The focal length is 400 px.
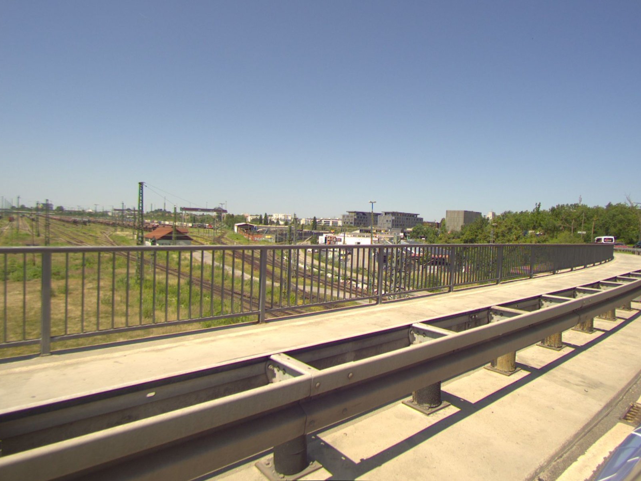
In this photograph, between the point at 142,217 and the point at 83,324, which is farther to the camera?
the point at 142,217

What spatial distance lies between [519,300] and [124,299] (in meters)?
47.2

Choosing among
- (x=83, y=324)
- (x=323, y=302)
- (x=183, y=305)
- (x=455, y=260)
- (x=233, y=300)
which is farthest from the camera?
(x=323, y=302)

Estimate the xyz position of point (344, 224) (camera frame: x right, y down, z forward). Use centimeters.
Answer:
(415, -269, 6788)

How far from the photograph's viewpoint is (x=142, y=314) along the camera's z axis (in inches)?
1510

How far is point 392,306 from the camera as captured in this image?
30973 mm

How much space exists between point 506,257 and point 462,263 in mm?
2162

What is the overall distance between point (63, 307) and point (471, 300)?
147 ft

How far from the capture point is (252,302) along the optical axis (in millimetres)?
49597

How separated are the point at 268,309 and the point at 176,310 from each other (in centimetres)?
1047

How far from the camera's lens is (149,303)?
4379cm

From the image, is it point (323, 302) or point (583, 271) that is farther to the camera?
point (323, 302)

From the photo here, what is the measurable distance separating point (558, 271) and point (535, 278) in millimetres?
2659

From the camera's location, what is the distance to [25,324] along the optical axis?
35.0m

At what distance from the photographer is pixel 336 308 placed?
1887 inches

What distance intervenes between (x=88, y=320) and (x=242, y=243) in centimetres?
3861

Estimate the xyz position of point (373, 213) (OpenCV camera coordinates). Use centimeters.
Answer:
(632, -306, 4715)

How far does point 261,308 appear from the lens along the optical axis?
4636cm

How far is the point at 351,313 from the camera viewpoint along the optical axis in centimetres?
4518

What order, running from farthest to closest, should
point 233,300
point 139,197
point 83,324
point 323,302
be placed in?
point 139,197 → point 323,302 → point 233,300 → point 83,324

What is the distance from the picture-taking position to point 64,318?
37592 mm

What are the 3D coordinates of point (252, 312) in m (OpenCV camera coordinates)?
(-6.69, 6.86, 39.29)

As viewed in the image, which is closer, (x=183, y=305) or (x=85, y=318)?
(x=85, y=318)
